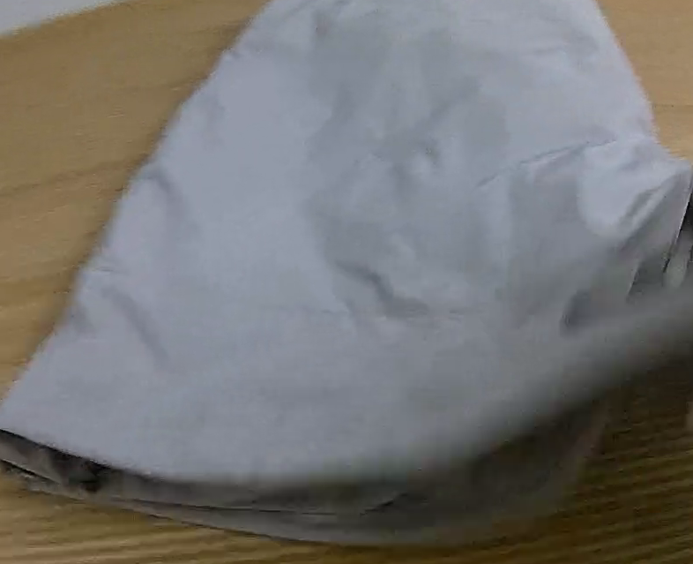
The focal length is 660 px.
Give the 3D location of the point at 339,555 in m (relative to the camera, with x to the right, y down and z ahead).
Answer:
(-0.001, 0.091, 0.209)

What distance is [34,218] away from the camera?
0.39 meters

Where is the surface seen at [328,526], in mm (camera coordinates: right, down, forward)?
(-5, 81, 208)

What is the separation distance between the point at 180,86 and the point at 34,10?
39.8cm

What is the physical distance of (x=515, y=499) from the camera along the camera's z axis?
20.4cm

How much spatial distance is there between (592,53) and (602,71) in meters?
0.02

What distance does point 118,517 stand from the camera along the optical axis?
0.22 m

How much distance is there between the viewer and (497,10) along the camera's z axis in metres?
0.39

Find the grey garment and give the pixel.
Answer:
(369, 231)

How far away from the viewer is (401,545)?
0.677 ft

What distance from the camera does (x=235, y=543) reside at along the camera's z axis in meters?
0.21

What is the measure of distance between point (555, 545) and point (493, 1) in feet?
1.09

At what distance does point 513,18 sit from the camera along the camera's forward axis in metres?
0.39

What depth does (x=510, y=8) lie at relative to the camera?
1.292 feet
